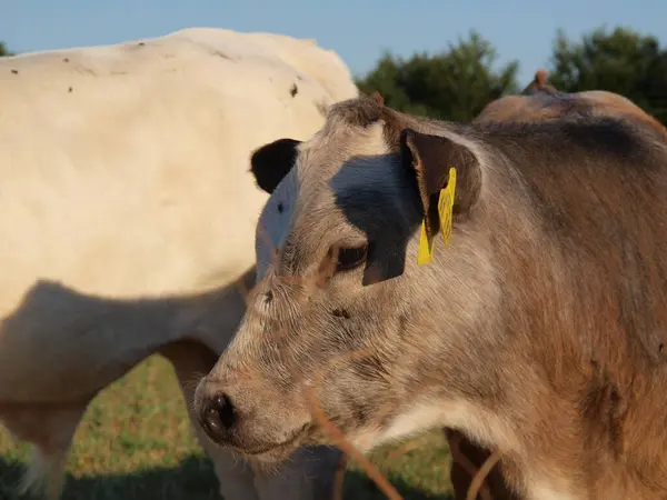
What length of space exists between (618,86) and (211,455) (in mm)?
18069

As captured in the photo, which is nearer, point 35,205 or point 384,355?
point 384,355

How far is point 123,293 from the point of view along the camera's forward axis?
3.74 meters

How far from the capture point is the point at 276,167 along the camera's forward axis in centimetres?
324

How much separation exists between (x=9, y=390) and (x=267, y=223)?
136 centimetres

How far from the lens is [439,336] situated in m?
2.67

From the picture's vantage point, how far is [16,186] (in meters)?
3.61

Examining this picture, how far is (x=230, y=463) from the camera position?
4.37 meters

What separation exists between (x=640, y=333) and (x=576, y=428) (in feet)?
1.06

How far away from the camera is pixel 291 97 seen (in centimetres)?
409

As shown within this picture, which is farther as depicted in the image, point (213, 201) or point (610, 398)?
point (213, 201)

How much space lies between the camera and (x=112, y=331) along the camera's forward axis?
12.3 feet

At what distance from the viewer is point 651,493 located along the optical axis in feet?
9.80

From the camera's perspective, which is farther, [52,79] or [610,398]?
[52,79]

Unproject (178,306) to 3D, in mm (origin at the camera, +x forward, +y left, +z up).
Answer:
(3855, 566, -205)

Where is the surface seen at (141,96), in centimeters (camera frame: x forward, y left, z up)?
(389, 71, 57)

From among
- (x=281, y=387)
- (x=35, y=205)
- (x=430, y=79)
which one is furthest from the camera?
(x=430, y=79)

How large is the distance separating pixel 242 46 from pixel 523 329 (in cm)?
206

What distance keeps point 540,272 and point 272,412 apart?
81 cm

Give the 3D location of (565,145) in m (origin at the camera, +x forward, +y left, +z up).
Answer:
(3.20, -0.70, 0.32)

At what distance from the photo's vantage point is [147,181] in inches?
148

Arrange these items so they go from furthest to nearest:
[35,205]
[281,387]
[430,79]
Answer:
[430,79] → [35,205] → [281,387]

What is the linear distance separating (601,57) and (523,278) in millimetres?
19907
